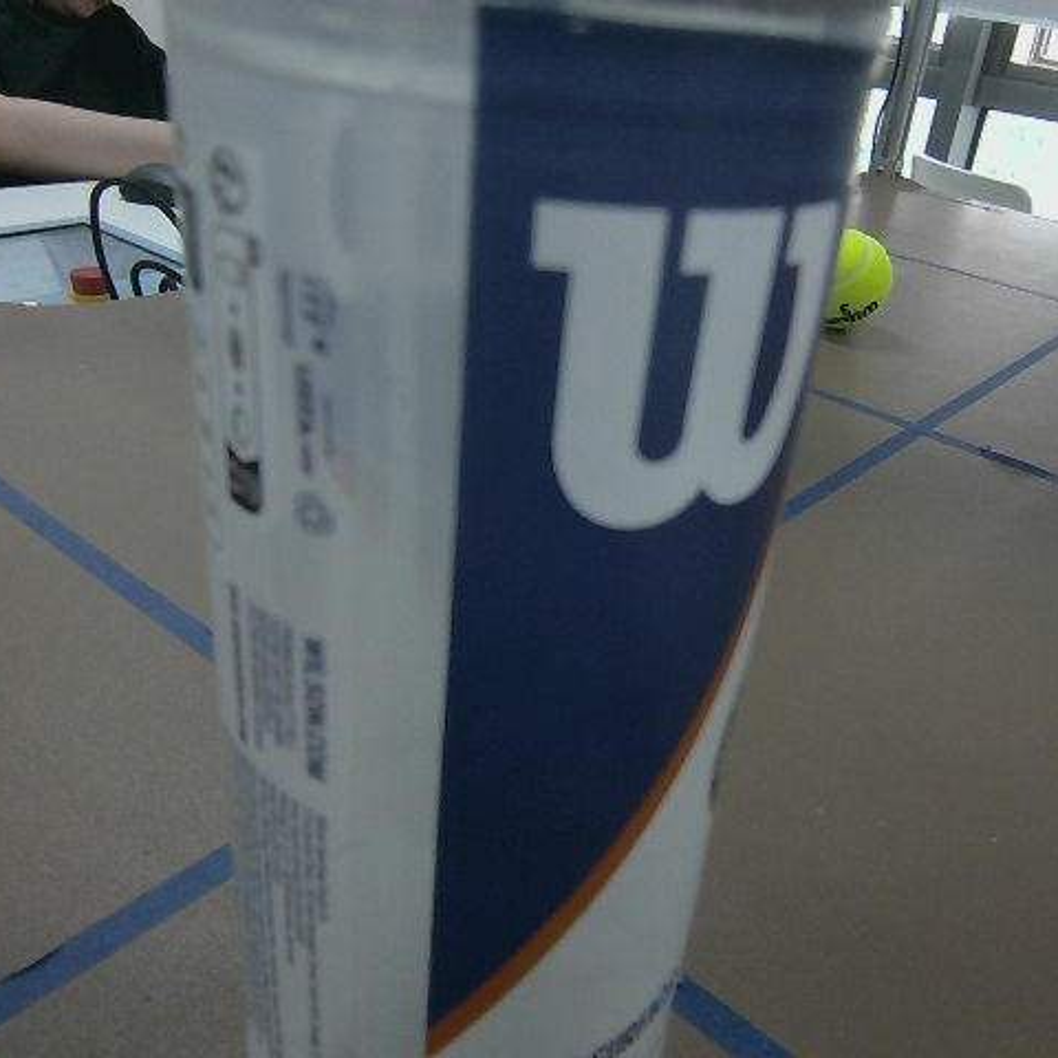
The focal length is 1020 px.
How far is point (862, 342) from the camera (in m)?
0.706
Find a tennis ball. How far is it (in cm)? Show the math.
Position in the image: (860, 292)
Edge pixels: (852, 325), (872, 237)
Apparent span = √((872 − 852)² + (325 − 237)²) = 90 px
Real span ≈ 6.1 cm
Depth = focal length × real span ÷ apparent span = 1020 × 6.1 ÷ 90 = 69.1 cm
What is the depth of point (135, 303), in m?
0.595
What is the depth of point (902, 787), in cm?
31.4
